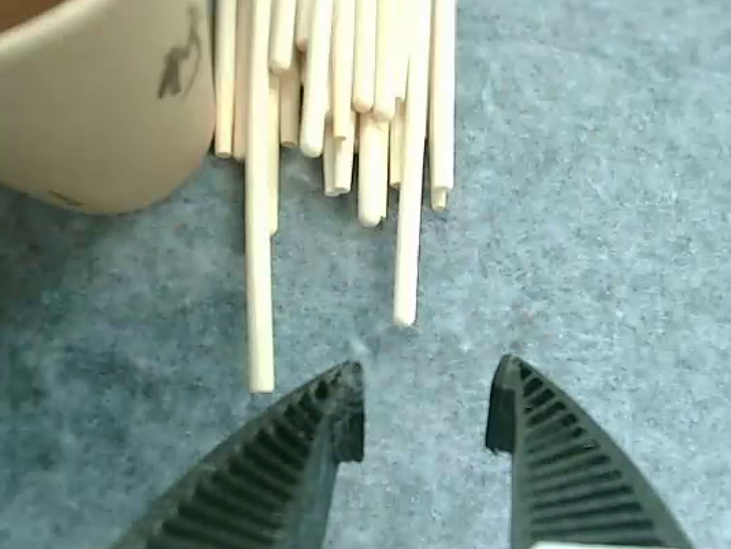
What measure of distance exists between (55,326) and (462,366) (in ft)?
0.316

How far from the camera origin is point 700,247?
17.9 cm

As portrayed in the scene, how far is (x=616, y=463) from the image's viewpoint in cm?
9.3

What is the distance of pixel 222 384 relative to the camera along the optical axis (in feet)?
0.486

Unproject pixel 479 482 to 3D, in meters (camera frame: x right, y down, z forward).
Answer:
(0.029, 0.052, 0.156)

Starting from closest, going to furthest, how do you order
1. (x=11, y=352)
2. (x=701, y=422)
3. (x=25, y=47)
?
(x=25, y=47), (x=11, y=352), (x=701, y=422)

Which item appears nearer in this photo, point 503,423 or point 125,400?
point 503,423

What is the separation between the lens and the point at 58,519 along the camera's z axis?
0.138 metres

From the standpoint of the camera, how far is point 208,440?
0.146m

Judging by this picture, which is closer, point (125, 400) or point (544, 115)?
point (125, 400)

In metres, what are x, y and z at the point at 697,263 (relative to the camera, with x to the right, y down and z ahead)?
(0.099, -0.003, 0.178)

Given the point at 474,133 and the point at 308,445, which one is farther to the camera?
the point at 474,133

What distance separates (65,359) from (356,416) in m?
0.070

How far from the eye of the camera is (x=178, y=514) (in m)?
0.086

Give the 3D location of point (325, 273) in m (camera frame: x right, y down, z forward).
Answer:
(-0.010, 0.000, 0.157)

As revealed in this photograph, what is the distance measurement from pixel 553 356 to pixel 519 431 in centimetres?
6.7

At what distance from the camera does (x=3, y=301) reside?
0.468 feet

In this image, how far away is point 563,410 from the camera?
0.108 metres

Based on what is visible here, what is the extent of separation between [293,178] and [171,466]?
7.4 cm

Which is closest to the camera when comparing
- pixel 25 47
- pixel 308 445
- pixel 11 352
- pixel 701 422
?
pixel 25 47

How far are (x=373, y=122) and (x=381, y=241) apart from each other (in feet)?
0.100

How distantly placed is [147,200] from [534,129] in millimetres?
106

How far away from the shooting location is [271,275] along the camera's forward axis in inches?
6.06
